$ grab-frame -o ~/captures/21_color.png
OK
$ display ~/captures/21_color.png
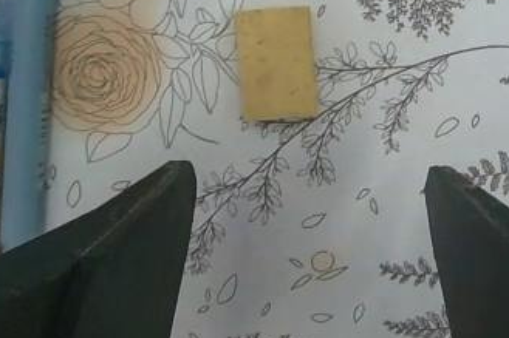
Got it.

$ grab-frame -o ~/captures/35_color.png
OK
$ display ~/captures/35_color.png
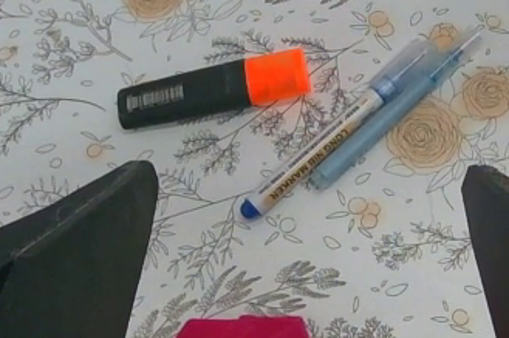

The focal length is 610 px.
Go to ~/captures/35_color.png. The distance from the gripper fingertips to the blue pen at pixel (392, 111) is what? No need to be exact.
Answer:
The blue pen at pixel (392, 111) is 170 millimeters away.
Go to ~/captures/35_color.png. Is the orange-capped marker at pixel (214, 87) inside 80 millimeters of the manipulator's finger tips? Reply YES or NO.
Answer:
NO.
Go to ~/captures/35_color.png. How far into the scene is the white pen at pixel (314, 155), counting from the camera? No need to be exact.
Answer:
Estimated at 310 millimeters.
